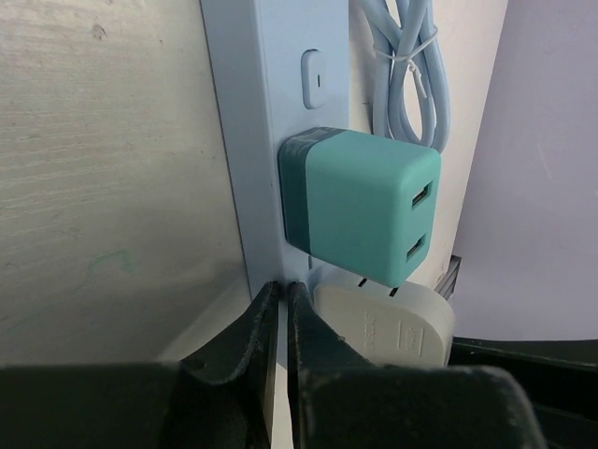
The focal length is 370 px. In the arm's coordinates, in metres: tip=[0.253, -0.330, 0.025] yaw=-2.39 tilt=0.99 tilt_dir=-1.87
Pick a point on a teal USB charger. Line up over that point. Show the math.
Teal USB charger: pixel (360, 191)
Where the gripper would land: (251, 273)
Offset right in the image ≈ -0.007 m (measured parallel to the ground, though from here the point appears right of the landing spot)
Offset up in the image ≈ 0.051 m
Image right, in the arm's axes = (cos(yaw), sin(yaw)) = (cos(-2.39), sin(-2.39)) = (-0.731, -0.683)
Image up, in the arm's axes = (-sin(yaw), cos(yaw)) = (0.683, -0.731)
Move = offset right · image right + offset up · image up = -0.007 · (-0.731, -0.683) + 0.051 · (0.683, -0.731) = (0.040, -0.032) m
New position = tip + move = (0.253, -0.330) + (0.040, -0.032) = (0.293, -0.362) m
Distance to move = √(0.040² + (-0.032)²) = 0.051 m
Lined up to begin with (within 0.02 m)? 0.051 ≥ 0.02, so no
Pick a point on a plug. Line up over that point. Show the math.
Plug: pixel (402, 325)
Where the gripper would land: (251, 273)
Offset right in the image ≈ 0.008 m
Offset up in the image ≈ 0.000 m
Image right, in the arm's axes = (cos(yaw), sin(yaw)) = (cos(-2.39), sin(-2.39)) = (-0.731, -0.683)
Image up, in the arm's axes = (-sin(yaw), cos(yaw)) = (0.683, -0.731)
Move = offset right · image right + offset up · image up = 0.008 · (-0.731, -0.683) + 0.000 · (0.683, -0.731) = (-0.006, -0.005) m
New position = tip + move = (0.253, -0.330) + (-0.006, -0.005) = (0.247, -0.335) m
Distance to move = √((-0.006)² + (-0.005)²) = 0.008 m
Lined up to begin with (within 0.02 m)? 0.008 < 0.02, so yes
